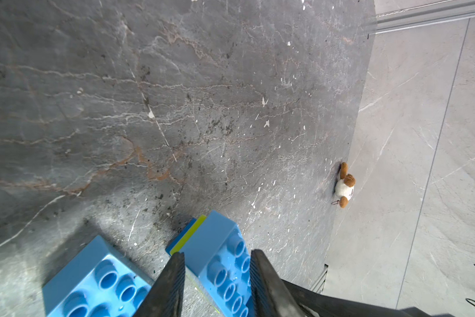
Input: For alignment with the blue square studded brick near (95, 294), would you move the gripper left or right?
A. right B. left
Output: B. left
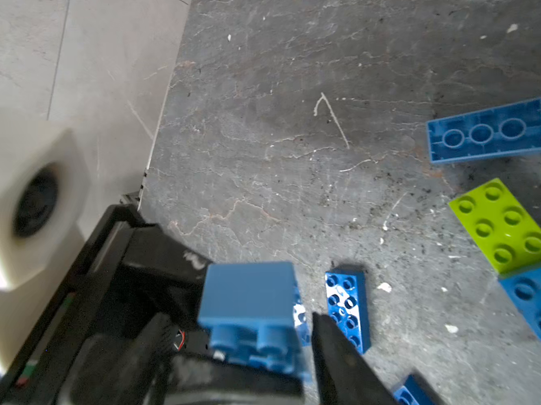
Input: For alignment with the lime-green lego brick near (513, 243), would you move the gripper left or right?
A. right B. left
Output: A. right
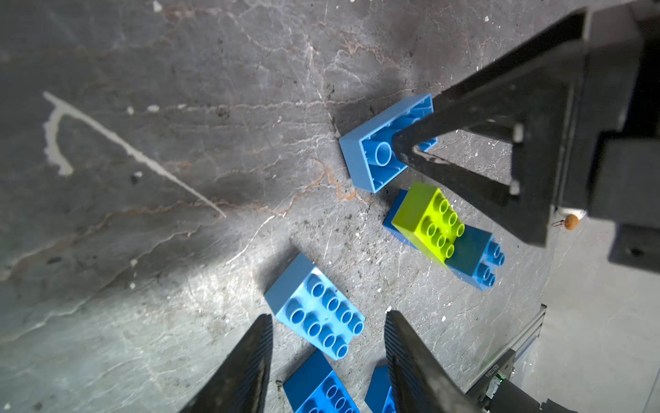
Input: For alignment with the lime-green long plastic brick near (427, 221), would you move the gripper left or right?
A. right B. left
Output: A. right
